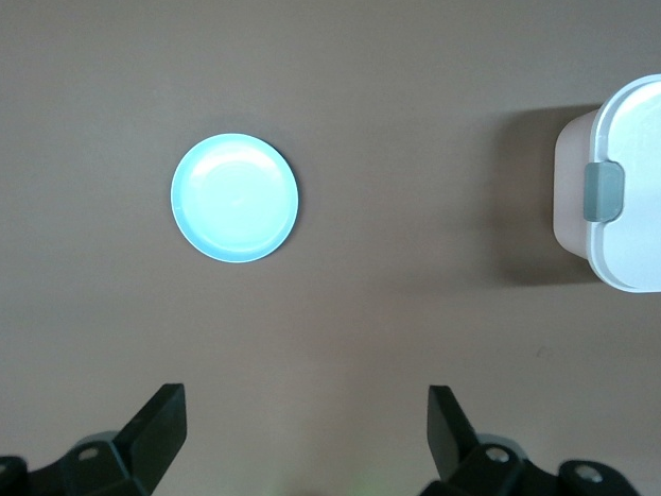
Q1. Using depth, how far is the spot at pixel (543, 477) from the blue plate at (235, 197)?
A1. Roughly 551 millimeters.

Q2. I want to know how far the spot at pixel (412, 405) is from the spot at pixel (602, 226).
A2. Roughly 386 millimeters.

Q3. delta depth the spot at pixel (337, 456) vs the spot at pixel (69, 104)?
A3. Roughly 89 millimeters.

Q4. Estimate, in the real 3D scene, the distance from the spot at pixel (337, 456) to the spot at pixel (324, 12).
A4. Roughly 680 millimeters.

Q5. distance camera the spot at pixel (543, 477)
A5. Roughly 102 millimeters.

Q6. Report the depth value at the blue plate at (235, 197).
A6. Roughly 601 millimeters.

